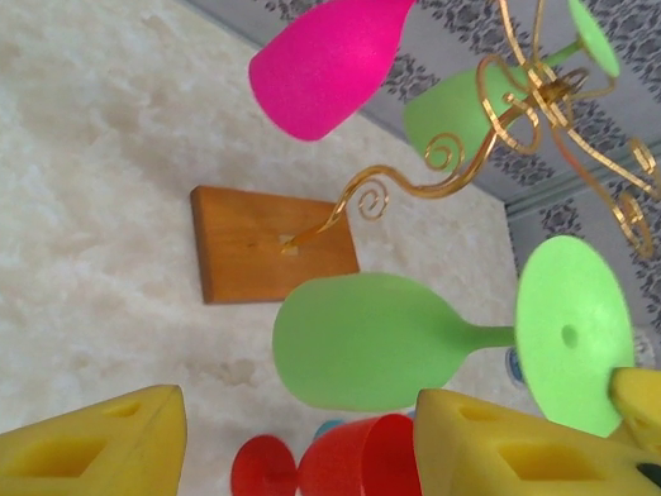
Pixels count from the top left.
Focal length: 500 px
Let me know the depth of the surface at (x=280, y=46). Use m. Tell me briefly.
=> About 0.345 meters.
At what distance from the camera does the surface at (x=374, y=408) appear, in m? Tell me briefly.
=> It's roughly 0.278 meters from the lens.
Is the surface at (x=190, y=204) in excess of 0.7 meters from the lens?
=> No
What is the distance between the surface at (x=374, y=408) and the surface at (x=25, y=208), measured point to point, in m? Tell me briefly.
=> Just about 0.319 meters.
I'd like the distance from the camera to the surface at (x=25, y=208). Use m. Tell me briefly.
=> Around 0.390 meters.
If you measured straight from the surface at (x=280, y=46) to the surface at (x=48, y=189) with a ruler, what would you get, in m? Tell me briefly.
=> Around 0.234 meters.
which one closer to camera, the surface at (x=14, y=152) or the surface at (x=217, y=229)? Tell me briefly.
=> Pretty sure it's the surface at (x=14, y=152).
